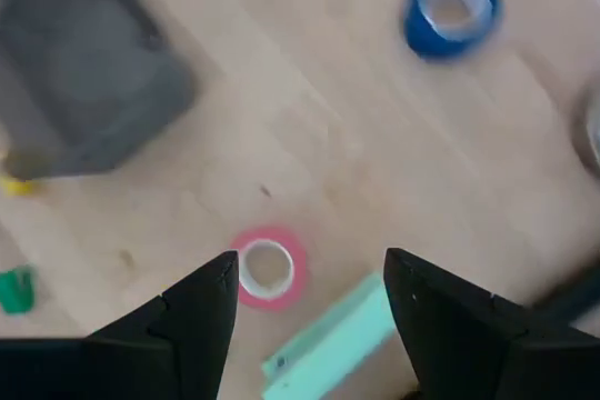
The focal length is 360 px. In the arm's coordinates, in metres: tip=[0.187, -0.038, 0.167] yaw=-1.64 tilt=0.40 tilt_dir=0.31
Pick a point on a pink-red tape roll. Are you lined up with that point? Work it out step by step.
Pink-red tape roll: pixel (269, 267)
Spot straight below the gripper: (323, 228)
Offset right in the image ≈ -0.043 m
Offset up in the image ≈ -0.032 m
Image right, in the arm's axes = (cos(yaw), sin(yaw)) = (cos(-1.64), sin(-1.64)) = (-0.069, -0.998)
Image up, in the arm's axes = (-sin(yaw), cos(yaw)) = (0.998, -0.069)
Move = offset right · image right + offset up · image up = -0.043 · (-0.069, -0.998) + (-0.032) · (0.998, -0.069) = (-0.029, 0.045) m
Goal = tip + move = (0.187, -0.038) + (-0.029, 0.045) = (0.158, 0.007) m
Distance to move = √((-0.029)² + 0.045²) = 0.054 m
Lined up (within 0.02 m)? 0.054 ≥ 0.02, so no
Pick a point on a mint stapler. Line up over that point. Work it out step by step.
Mint stapler: pixel (330, 336)
Spot straight below the gripper: (323, 228)
Offset right in the image ≈ 0.006 m
Offset up in the image ≈ -0.072 m
Image right, in the arm's axes = (cos(yaw), sin(yaw)) = (cos(-1.64), sin(-1.64)) = (-0.069, -0.998)
Image up, in the arm's axes = (-sin(yaw), cos(yaw)) = (0.998, -0.069)
Move = offset right · image right + offset up · image up = 0.006 · (-0.069, -0.998) + (-0.072) · (0.998, -0.069) = (-0.072, -0.001) m
Goal = tip + move = (0.187, -0.038) + (-0.072, -0.001) = (0.115, -0.039) m
Distance to move = √((-0.072)² + (-0.001)²) = 0.072 m
Lined up already (within 0.02 m)? 0.072 ≥ 0.02, so no
